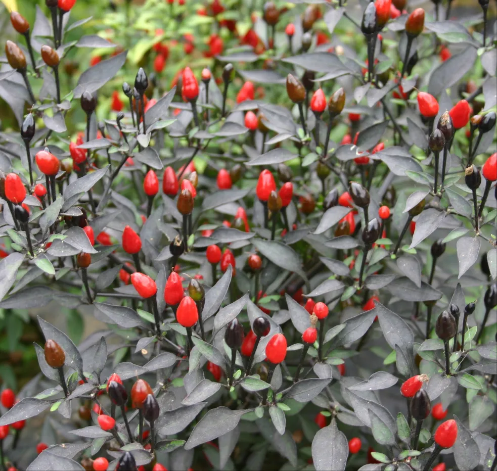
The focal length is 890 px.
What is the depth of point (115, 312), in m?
0.496
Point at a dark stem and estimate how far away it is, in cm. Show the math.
Position in the image: (29, 161)
Opposite edges: (26, 140), (32, 186)
Apparent size = sqrt((32 - 26)^2 + (186 - 140)^2) = 46 px
Physical size ≈ 2.6 cm
Distance from the camera = focal length * physical size / apparent size = 890 * 2.6 / 46 = 50.3 cm
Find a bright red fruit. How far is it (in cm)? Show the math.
Position in the image: (173, 289)
Opposite edges: (172, 305), (175, 271)
Apparent size = sqrt((175 - 172)^2 + (305 - 271)^2) = 34 px
Physical size ≈ 1.8 cm
Distance from the camera = focal length * physical size / apparent size = 890 * 1.8 / 34 = 47.1 cm
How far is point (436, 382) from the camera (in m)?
0.467
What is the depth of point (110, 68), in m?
0.568
